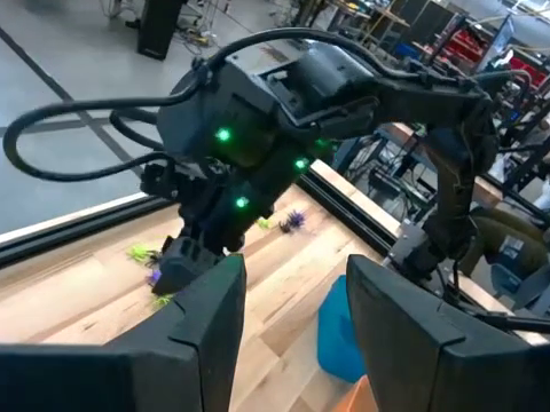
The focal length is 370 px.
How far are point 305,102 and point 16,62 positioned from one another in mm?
2695

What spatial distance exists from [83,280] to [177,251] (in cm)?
20.2

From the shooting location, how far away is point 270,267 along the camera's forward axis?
58.9 centimetres

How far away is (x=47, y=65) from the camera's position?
7.869ft

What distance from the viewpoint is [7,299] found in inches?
14.37

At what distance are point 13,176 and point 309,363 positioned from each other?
5.468 feet

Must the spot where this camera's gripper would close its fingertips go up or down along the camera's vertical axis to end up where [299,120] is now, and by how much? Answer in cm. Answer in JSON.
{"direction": "up", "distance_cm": 8.3}

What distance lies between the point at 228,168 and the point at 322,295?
35.3 cm

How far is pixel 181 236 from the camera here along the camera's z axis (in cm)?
31.5

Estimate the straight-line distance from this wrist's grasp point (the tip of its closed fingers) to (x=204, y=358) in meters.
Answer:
0.055

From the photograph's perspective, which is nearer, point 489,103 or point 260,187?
point 260,187

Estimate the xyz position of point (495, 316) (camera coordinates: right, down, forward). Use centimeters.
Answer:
(41.0, 20.6, 69.4)

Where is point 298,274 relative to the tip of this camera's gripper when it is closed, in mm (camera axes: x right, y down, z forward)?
(30, 92, 499)

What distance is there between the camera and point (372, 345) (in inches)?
3.40

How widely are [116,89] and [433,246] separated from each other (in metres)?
2.522

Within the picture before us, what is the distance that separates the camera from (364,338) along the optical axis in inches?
3.57

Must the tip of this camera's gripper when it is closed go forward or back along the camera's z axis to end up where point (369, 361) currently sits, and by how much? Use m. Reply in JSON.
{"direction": "back", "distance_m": 0.021}

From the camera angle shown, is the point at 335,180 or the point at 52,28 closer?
the point at 335,180

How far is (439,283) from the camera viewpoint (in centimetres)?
74.1

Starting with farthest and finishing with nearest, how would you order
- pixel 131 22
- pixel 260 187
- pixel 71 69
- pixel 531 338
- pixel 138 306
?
pixel 131 22, pixel 71 69, pixel 531 338, pixel 138 306, pixel 260 187

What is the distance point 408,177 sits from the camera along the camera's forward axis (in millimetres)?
3019

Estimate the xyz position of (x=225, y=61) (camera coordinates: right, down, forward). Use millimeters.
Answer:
(-34, -99, 252)

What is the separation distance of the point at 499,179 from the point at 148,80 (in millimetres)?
2515

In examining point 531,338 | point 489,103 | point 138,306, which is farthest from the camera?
point 531,338

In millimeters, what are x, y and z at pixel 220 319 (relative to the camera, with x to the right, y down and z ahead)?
(-10, 21, 69)

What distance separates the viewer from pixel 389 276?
3.48 inches

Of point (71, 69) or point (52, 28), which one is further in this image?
point (52, 28)
